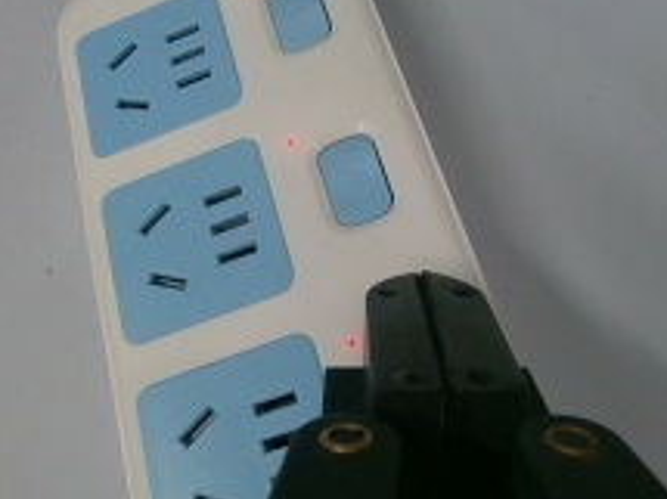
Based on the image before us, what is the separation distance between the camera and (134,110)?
0.471 ft

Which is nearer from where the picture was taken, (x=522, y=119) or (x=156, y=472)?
(x=156, y=472)

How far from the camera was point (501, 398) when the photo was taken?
2.84 inches

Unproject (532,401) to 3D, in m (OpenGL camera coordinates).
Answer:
(0.024, -0.018, -0.079)

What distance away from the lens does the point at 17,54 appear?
0.20 m

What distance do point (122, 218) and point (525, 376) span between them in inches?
3.42

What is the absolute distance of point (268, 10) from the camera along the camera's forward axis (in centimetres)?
14.5

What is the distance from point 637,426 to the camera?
0.12 meters

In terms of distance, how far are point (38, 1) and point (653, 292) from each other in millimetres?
187

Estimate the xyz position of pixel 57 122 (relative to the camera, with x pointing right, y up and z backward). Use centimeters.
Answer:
(-7.5, 3.5, -18.7)

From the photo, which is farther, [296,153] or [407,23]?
[407,23]

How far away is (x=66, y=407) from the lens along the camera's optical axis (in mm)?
156

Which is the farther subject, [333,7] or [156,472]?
[333,7]

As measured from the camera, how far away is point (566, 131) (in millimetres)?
150

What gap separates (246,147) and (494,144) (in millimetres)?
57

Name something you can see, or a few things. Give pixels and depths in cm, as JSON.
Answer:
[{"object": "strip", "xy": [221, 218], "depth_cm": 12.9}]

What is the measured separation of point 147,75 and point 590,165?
0.319 ft

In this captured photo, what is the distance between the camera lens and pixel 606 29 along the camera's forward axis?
15.6 cm
